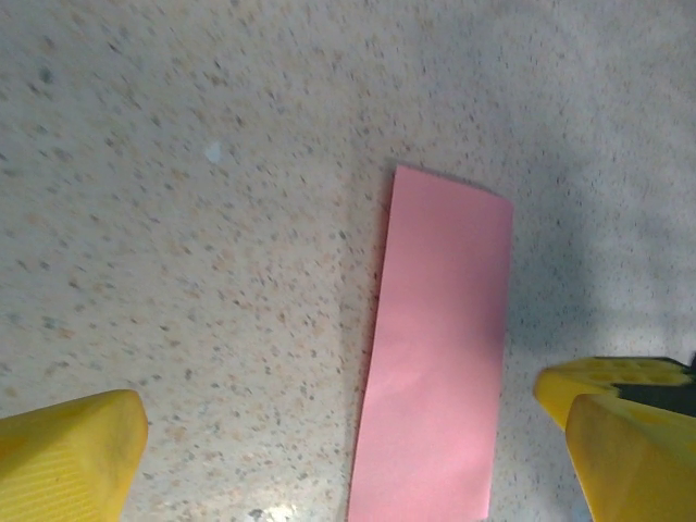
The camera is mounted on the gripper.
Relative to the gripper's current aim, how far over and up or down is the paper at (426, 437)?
Aiming the tool tip at the paper without moving forward requires 4.3 cm to the right and 13.1 cm down.

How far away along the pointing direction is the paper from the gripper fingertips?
The forward offset of the paper from the gripper's fingertips along the gripper's axis is 10.6 cm.

